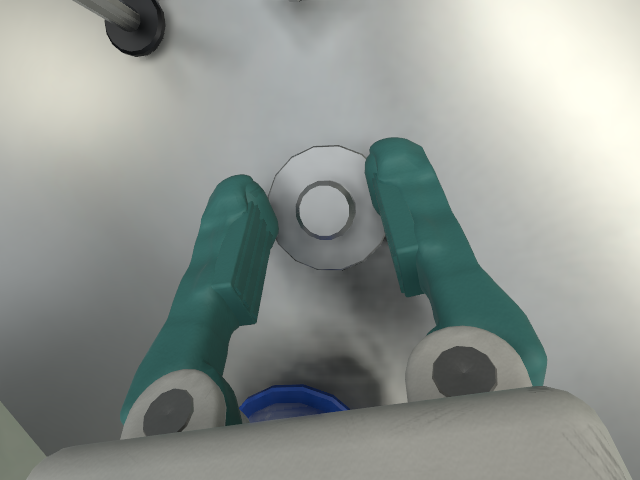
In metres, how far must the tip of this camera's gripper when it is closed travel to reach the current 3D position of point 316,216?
0.008

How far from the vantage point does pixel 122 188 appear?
6.19 inches

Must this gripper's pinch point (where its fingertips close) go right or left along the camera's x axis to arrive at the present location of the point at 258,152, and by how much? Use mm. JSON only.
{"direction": "left", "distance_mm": 22}

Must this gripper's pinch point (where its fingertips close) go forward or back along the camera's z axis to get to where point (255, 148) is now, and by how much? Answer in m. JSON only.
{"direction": "forward", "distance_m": 0.025}

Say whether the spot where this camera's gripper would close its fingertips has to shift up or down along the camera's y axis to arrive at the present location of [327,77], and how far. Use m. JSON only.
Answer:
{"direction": "up", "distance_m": 0.041}

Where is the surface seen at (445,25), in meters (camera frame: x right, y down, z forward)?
(0.040, -0.069, 0.133)

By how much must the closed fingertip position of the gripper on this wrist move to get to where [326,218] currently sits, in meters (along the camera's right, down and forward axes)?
(0.002, 0.008, 0.000)

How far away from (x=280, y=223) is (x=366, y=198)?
0.094 feet

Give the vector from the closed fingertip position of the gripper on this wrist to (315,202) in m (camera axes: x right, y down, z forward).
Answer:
(-0.001, 0.003, 0.000)

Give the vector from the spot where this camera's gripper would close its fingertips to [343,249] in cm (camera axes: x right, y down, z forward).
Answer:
(0.8, 1.7, 0.9)

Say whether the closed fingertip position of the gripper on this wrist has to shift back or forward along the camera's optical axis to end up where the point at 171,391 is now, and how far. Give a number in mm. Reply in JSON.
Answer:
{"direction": "back", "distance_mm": 48}

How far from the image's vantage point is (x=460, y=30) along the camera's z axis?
0.433 ft

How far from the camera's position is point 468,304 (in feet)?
0.241

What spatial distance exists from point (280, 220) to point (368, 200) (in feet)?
0.094

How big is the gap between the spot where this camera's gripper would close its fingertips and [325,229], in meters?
0.011

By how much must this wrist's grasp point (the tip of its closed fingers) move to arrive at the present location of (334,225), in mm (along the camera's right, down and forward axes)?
(5, 10, 0)

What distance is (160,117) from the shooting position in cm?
15.1

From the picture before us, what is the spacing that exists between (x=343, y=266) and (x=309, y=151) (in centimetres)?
3.8

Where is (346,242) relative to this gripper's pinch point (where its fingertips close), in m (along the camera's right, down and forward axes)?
(0.009, 0.015, 0.009)

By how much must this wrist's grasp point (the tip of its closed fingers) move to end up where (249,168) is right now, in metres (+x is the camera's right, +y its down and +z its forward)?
(-0.025, -0.011, 0.027)
